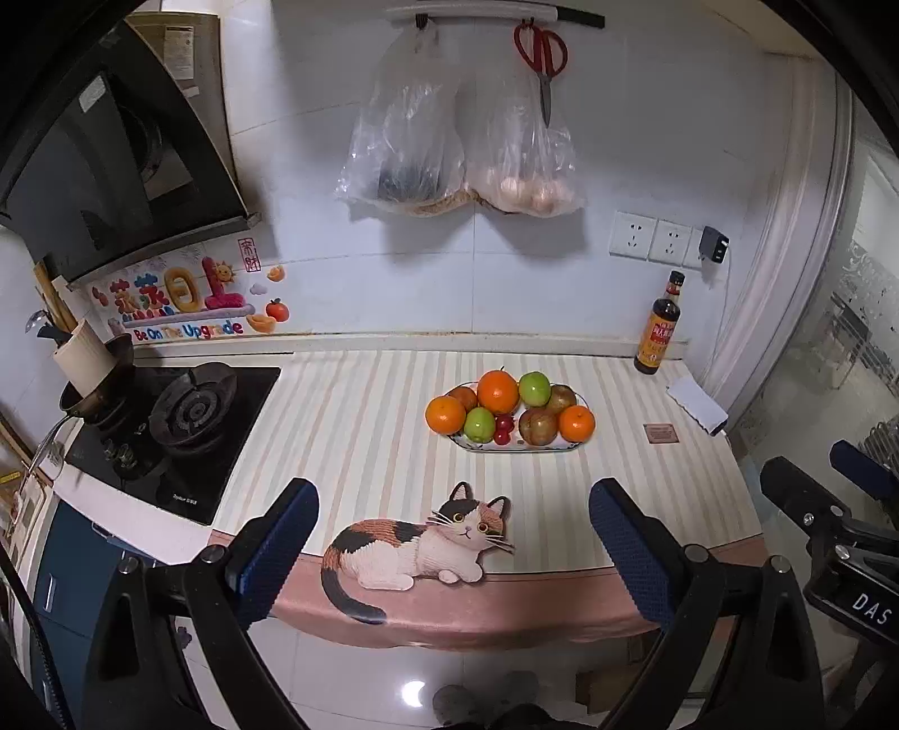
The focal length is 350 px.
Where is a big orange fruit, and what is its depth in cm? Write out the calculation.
Location: (576, 421)
Edges: (562, 437), (589, 410)
Apparent size = sqrt((589 - 562)^2 + (437 - 410)^2) = 38 px
Real size ≈ 6.2 cm
Depth = focal length * real size / apparent size = 350 * 6.2 / 38 = 57.1 cm
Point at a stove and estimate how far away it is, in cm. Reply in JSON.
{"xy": [169, 442], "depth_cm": 52.7}
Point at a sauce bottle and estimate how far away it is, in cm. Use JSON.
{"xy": [666, 313], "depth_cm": 60.0}
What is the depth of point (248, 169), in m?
0.474
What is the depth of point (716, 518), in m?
0.440
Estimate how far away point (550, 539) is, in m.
0.454
